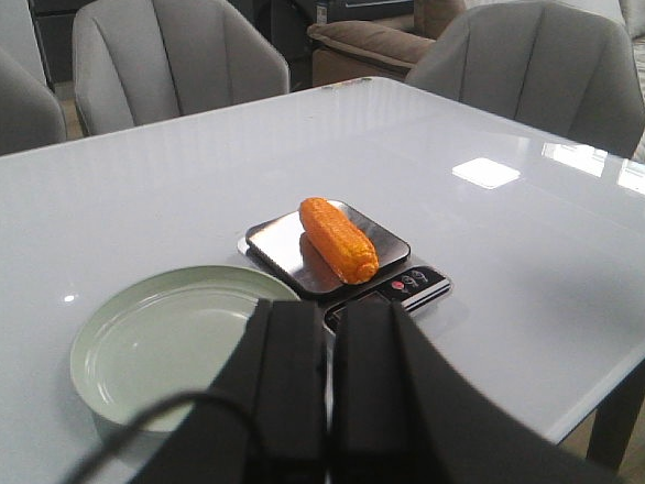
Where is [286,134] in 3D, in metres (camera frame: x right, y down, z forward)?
(-0.062, -0.185, 0.923)

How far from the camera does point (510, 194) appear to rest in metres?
0.754

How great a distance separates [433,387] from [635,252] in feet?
2.160

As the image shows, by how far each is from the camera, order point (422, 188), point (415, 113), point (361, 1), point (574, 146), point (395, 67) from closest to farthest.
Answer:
1. point (422, 188)
2. point (574, 146)
3. point (415, 113)
4. point (395, 67)
5. point (361, 1)

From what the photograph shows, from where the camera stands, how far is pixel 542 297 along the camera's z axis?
563 mm

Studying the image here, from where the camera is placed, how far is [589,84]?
1.074 m

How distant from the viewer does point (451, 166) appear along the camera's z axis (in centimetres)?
82.7

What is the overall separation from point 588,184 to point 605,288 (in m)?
0.261

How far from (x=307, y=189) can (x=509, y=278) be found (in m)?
0.301

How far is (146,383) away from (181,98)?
3.216 feet

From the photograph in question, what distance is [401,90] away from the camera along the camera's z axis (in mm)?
1143

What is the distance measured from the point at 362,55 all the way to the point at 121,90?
0.990 meters

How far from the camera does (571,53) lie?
1.090 meters

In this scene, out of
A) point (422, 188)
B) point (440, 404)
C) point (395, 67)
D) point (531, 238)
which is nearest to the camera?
point (440, 404)

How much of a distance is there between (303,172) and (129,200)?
246 mm

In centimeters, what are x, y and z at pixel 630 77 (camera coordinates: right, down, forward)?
(58.5, -31.3, 101.1)

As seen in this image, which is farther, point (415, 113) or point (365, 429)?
point (415, 113)

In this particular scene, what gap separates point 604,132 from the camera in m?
1.065

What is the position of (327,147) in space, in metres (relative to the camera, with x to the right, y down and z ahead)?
(0.008, -0.155, 0.881)

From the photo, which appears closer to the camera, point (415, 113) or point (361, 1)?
point (415, 113)

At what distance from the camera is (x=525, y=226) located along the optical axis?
681mm

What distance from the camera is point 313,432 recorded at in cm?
7.7
